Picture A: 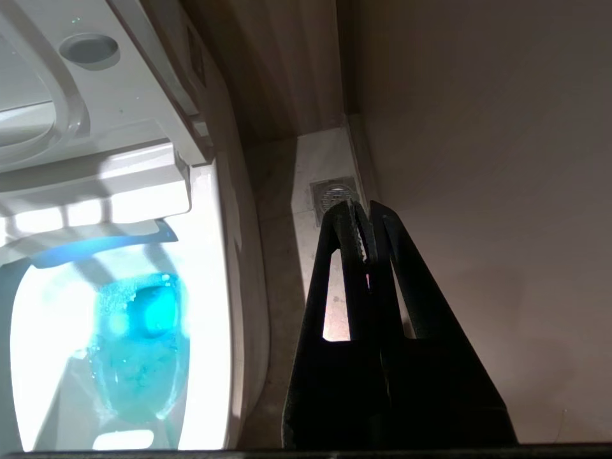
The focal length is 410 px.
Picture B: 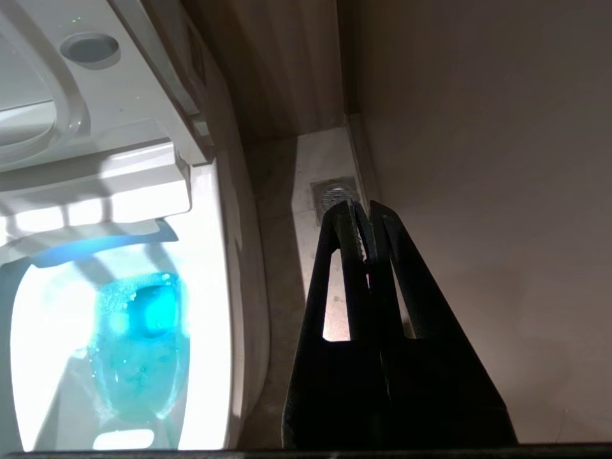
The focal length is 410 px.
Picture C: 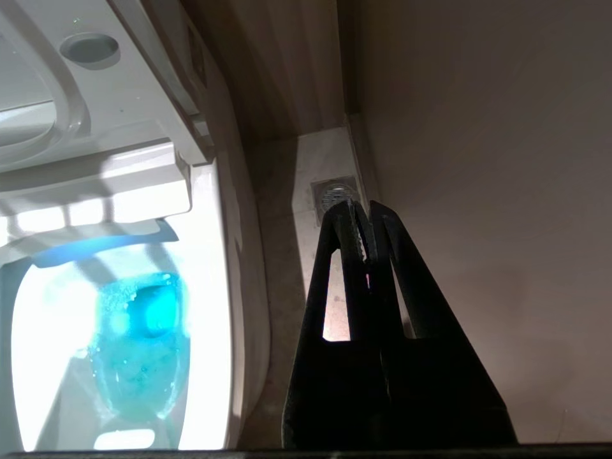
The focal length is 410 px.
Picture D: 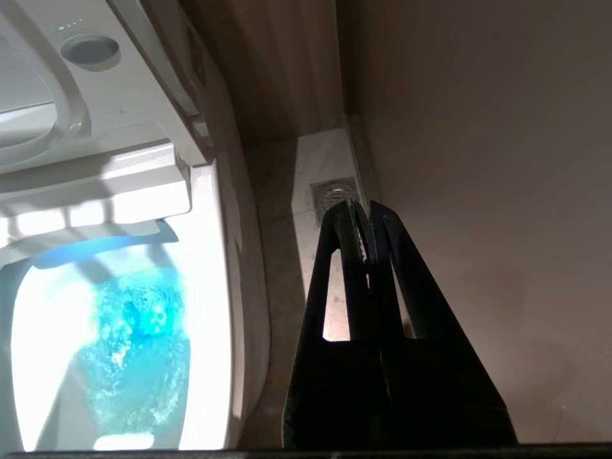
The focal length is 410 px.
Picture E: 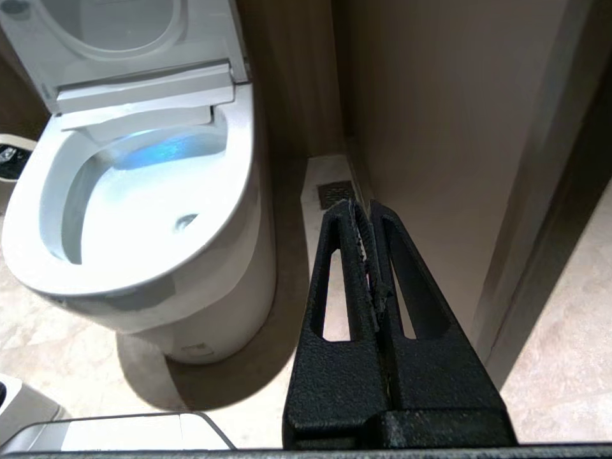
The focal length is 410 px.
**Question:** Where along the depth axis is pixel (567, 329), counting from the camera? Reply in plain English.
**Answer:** It's 77.8 cm away.

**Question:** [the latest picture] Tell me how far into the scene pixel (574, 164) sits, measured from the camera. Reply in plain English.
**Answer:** It's about 20.0 cm away.

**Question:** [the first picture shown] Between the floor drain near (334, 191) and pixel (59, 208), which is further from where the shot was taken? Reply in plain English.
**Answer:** The floor drain near (334, 191).

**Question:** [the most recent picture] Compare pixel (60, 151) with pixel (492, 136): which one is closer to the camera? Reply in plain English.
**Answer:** Pixel (492, 136) is nearer.

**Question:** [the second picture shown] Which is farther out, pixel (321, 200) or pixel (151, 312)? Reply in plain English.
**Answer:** The farther one is pixel (321, 200).

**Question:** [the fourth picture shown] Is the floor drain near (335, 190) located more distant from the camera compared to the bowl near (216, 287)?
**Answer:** yes

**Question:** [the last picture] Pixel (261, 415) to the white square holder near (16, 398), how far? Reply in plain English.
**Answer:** That's roughly 42.4 cm.

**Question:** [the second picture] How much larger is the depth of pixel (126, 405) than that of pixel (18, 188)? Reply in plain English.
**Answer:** Around 12.9 cm deeper.

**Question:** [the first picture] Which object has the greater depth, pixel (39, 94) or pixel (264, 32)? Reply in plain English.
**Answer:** Pixel (264, 32) is the more distant one.

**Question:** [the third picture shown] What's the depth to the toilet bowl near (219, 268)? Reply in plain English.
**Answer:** Roughly 46.0 cm from the viewpoint.

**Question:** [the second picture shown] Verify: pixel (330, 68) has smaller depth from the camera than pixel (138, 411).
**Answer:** no

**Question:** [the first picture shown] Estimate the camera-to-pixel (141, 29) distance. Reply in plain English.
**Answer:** About 34.0 cm.

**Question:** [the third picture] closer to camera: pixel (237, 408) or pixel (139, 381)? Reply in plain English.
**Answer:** Pretty sure it's pixel (237, 408).

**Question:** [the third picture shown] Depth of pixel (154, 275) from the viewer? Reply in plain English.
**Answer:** Approximately 66.8 cm.

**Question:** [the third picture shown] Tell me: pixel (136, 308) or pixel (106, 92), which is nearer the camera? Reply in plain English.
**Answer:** I'd say pixel (106, 92).

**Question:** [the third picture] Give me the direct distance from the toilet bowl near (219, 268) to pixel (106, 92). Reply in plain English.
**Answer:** roughly 20.5 cm

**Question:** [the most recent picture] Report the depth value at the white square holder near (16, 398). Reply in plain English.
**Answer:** 72.6 cm.

